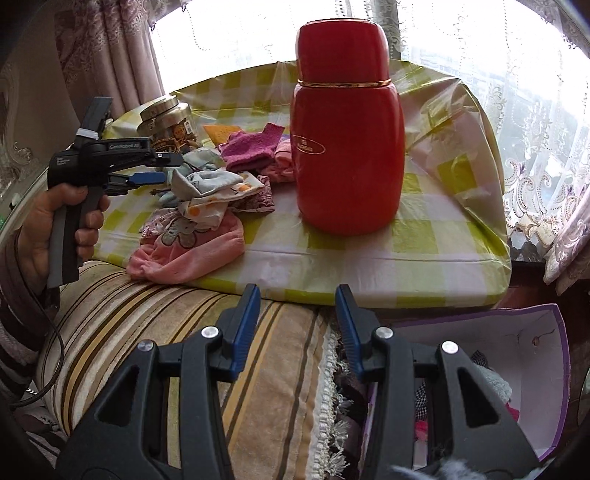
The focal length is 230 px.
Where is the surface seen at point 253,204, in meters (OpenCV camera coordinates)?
(-0.063, -0.034, 0.312)

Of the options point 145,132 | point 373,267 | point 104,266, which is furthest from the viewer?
point 145,132

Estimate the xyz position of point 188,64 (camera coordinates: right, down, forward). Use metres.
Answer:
(-0.393, -0.587, 0.581)

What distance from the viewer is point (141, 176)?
263 millimetres

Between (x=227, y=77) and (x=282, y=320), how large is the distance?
2.383 feet

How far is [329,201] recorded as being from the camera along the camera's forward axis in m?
0.236

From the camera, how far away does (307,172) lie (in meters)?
0.226

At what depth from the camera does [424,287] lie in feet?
0.670

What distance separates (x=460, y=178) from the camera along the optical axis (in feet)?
0.870

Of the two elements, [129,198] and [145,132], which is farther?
[129,198]

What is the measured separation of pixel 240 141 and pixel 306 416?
0.399 meters

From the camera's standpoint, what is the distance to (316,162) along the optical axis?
20.9 centimetres

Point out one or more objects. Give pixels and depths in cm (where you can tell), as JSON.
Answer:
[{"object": "striped cushion", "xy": [174, 320], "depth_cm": 17.7}, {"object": "purple-rimmed box", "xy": [534, 369]}]

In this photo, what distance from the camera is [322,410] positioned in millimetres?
131

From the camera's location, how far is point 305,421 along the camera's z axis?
115 millimetres

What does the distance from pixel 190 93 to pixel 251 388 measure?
84.2 centimetres

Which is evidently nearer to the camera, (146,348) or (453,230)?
(146,348)

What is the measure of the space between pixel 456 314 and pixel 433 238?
0.317 ft
